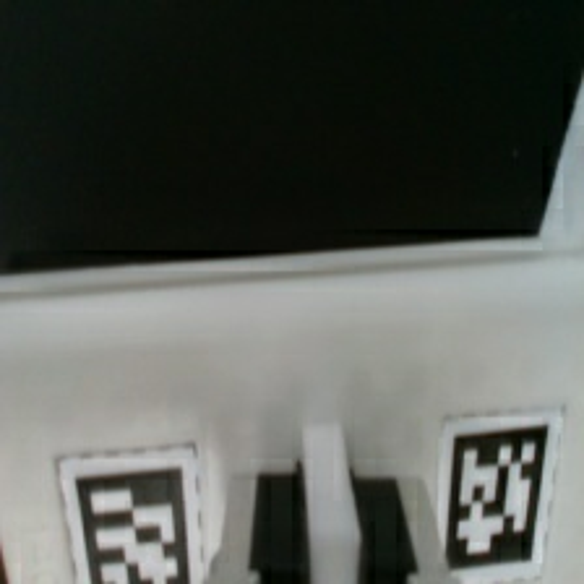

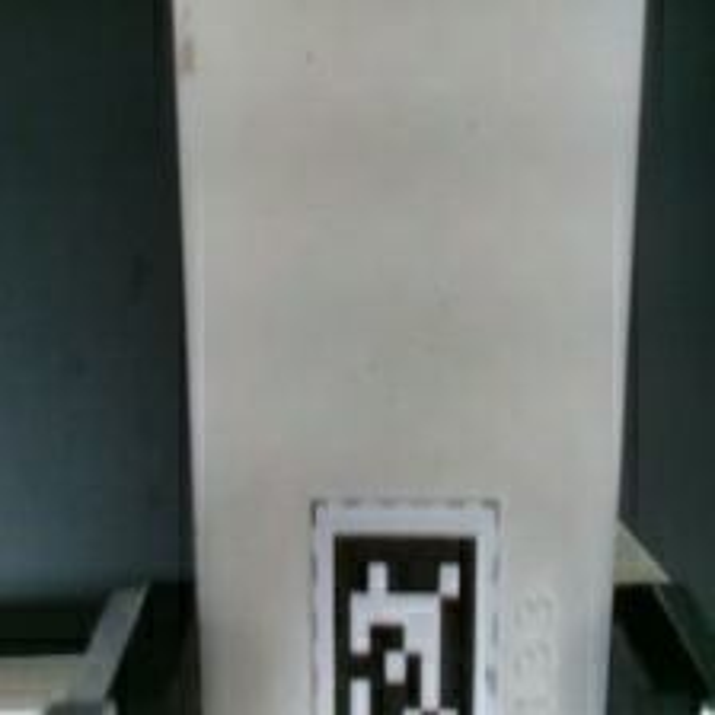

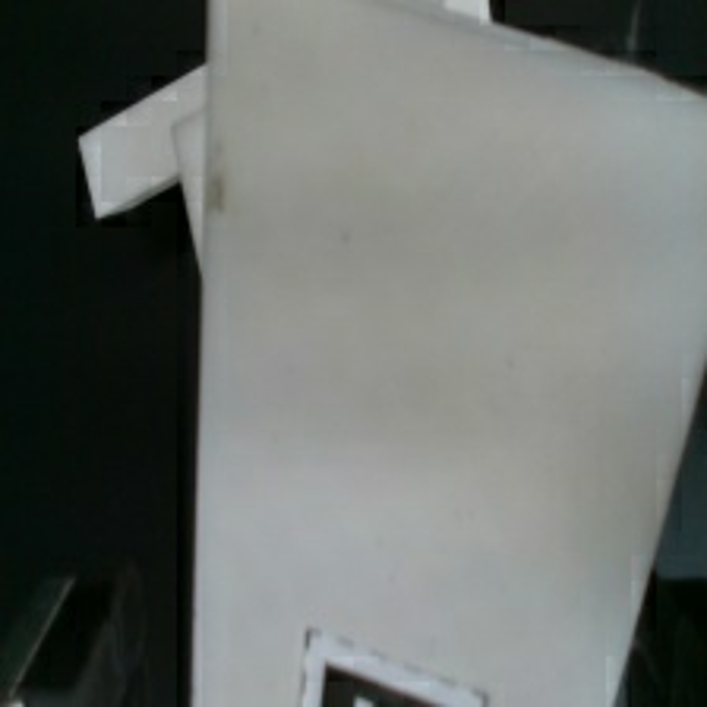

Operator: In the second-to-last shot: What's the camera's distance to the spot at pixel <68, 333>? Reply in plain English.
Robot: The camera is separated from the spot at pixel <68, 333> by 250 mm.
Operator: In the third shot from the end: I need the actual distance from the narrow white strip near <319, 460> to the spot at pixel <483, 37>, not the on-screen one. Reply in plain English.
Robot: A straight line from the narrow white strip near <319, 460> to the spot at pixel <483, 37> would be 65 mm long.
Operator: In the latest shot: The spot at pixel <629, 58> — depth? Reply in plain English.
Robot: The depth of the spot at pixel <629, 58> is 218 mm.
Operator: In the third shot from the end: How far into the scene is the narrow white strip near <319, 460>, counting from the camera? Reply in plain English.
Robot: The narrow white strip near <319, 460> is at a depth of 103 mm.
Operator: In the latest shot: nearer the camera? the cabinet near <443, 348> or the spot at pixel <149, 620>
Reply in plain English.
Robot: Comparing the cabinet near <443, 348> with the spot at pixel <149, 620>, the nearer to the camera is the cabinet near <443, 348>.
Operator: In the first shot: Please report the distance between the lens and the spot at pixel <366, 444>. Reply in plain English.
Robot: Along the camera's viewing axis, the spot at pixel <366, 444> is 110 mm out.
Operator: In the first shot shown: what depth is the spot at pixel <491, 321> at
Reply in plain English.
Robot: Judging by eye, the spot at pixel <491, 321> is 105 mm from the camera.
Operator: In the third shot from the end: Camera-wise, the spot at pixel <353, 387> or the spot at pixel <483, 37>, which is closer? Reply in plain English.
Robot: When the spot at pixel <353, 387> and the spot at pixel <483, 37> are compared by distance to the camera, the closer is the spot at pixel <483, 37>.
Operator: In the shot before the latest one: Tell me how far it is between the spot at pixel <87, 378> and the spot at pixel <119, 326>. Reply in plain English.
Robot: Measured point to point, the spot at pixel <87, 378> and the spot at pixel <119, 326> are 22 mm apart.
